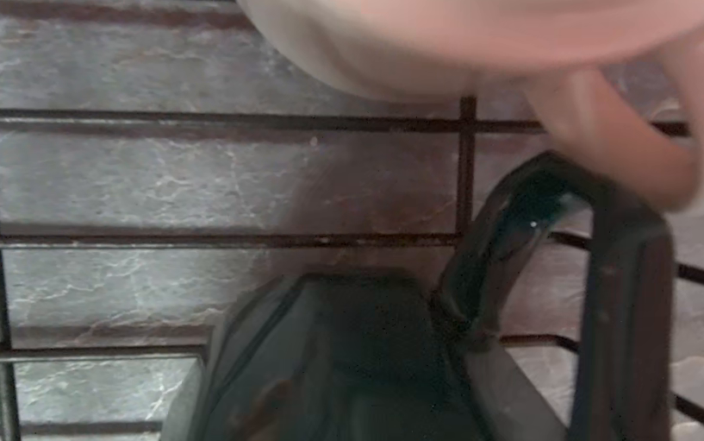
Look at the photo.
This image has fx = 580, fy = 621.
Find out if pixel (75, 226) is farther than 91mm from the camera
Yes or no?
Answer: yes
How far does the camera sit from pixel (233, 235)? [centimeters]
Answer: approx. 15.9cm
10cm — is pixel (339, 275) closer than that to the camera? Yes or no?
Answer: no
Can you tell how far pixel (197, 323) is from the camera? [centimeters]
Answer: approx. 16.1cm
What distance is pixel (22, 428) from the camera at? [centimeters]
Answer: approx. 16.2cm
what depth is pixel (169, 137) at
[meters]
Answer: approx. 0.154m
